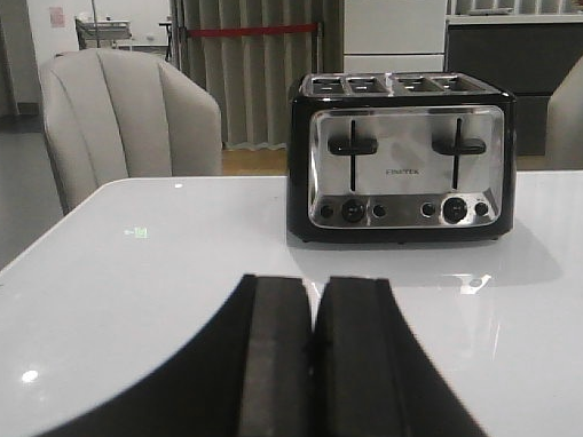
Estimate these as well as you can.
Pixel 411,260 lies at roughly 622 mm from the camera.
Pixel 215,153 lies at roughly 1721 mm from the camera.
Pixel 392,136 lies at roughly 608 mm from the camera.
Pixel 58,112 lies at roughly 1417 mm from the camera.
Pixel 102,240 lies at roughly 704 mm from the camera.
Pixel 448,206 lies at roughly 632 mm from the camera.
